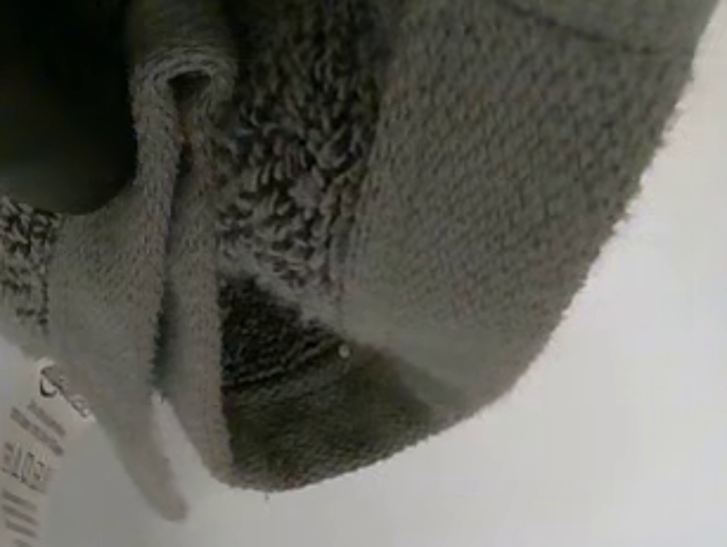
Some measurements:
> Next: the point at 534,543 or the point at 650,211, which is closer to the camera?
The point at 534,543.
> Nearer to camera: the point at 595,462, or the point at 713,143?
The point at 595,462.
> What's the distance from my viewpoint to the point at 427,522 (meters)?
0.332 metres.
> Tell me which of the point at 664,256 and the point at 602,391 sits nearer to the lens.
The point at 602,391.
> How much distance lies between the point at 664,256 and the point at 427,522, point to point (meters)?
0.226 metres.
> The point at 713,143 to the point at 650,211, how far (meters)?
0.103 metres.
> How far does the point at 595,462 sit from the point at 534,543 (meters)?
0.054 metres.
